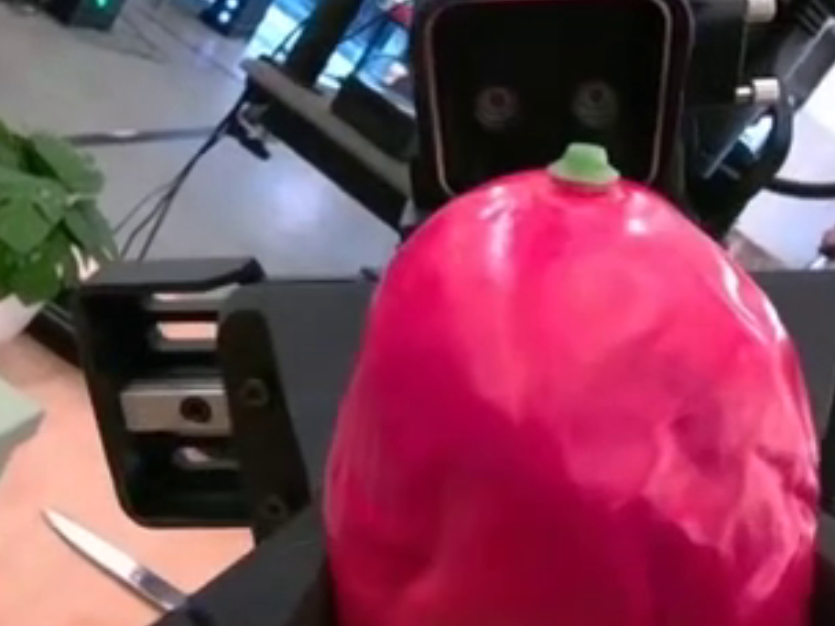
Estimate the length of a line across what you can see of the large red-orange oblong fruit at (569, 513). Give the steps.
Physical span ≈ 4.6 cm
Endpoints: (325, 513), (814, 513)
Span in the image = 814 - 325 = 489 px
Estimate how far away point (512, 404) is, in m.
0.075
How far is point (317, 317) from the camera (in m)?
0.156
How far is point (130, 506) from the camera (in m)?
0.187
